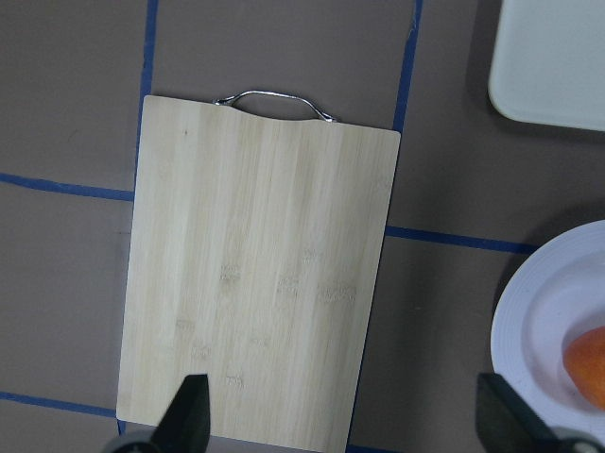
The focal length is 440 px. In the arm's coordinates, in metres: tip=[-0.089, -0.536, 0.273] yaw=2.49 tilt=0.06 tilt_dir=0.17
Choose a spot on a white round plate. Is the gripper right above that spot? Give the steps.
White round plate: at (551, 302)
Where the gripper would land: (329, 247)
Gap right in the picture ≈ 0.211 m
Gap up in the picture ≈ -0.053 m
Picture right, in the arm's axes = (cos(yaw), sin(yaw)) = (cos(2.49), sin(2.49)) = (-0.795, 0.606)
Picture up, in the arm's axes = (-sin(yaw), cos(yaw)) = (-0.606, -0.795)
Move = gap right × picture right + gap up × picture up = 0.211 × (-0.795, 0.606) + (-0.053) × (-0.606, -0.795) = (-0.136, 0.170) m
Goal = tip + move = (-0.089, -0.536) + (-0.136, 0.170) = (-0.225, -0.366) m
Length of the move = √((-0.136)² + 0.170²) = 0.218 m
Lined up (within 0.02 m)? 0.218 ≥ 0.02, so no
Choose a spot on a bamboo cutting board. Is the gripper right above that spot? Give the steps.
Bamboo cutting board: at (259, 219)
Where the gripper would land: (329, 247)
Gap right in the picture ≈ -0.066 m
Gap up in the picture ≈ 0.027 m
Picture right, in the arm's axes = (cos(yaw), sin(yaw)) = (cos(2.49), sin(2.49)) = (-0.795, 0.606)
Picture up, in the arm's axes = (-sin(yaw), cos(yaw)) = (-0.606, -0.795)
Move = gap right × picture right + gap up × picture up = -0.066 × (-0.795, 0.606) + 0.027 × (-0.606, -0.795) = (0.036, -0.061) m
Goal = tip + move = (-0.089, -0.536) + (0.036, -0.061) = (-0.053, -0.597) m
Length of the move = √(0.036² + (-0.061)²) = 0.071 m
Lined up (within 0.02 m)? 0.071 ≥ 0.02, so no
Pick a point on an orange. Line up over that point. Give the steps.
Orange: at (584, 354)
Where the gripper would land: (329, 247)
Gap right in the picture ≈ 0.240 m
Gap up in the picture ≈ -0.101 m
Picture right, in the arm's axes = (cos(yaw), sin(yaw)) = (cos(2.49), sin(2.49)) = (-0.795, 0.606)
Picture up, in the arm's axes = (-sin(yaw), cos(yaw)) = (-0.606, -0.795)
Move = gap right × picture right + gap up × picture up = 0.240 × (-0.795, 0.606) + (-0.101) × (-0.606, -0.795) = (-0.130, 0.226) m
Goal = tip + move = (-0.089, -0.536) + (-0.130, 0.226) = (-0.219, -0.310) m
Length of the move = √((-0.130)² + 0.226²) = 0.261 m
Lined up already (within 0.02 m)? 0.261 ≥ 0.02, so no
